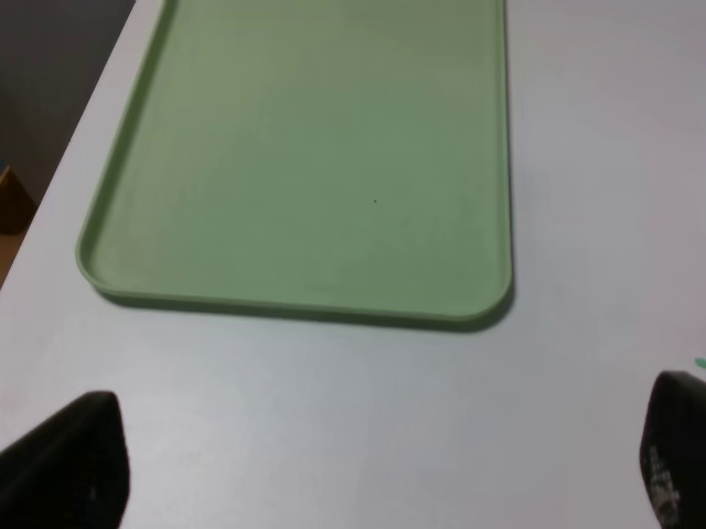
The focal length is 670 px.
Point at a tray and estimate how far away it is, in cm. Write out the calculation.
Position in the image: (307, 162)
Opposite edges: (108, 160), (506, 160)
Size in pixels = 506 − 108 = 398 px
Physical size ≈ 26.6 cm
Distance from the camera = focal length × physical size ÷ size in pixels = 670 × 26.6 ÷ 398 = 44.8 cm
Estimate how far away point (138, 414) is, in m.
0.36
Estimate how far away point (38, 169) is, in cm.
119.0
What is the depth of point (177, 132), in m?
0.47
